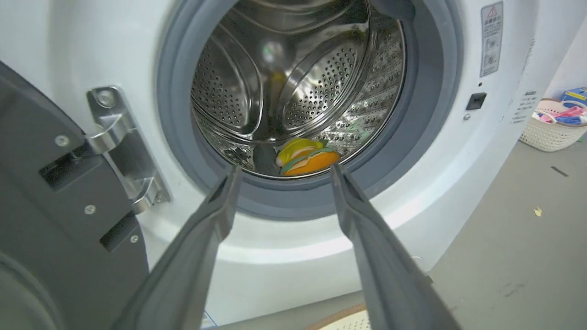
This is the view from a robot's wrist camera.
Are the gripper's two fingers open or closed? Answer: Open
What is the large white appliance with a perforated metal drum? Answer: A washing machine
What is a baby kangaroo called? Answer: A joey
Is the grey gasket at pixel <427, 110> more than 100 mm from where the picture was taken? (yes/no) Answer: Yes.
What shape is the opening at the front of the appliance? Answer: Round
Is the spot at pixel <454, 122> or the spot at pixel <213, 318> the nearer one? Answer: spot at pixel <454, 122>
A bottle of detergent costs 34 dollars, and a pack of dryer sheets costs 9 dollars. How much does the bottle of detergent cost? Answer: The bottle of detergent costs 34 dollars.
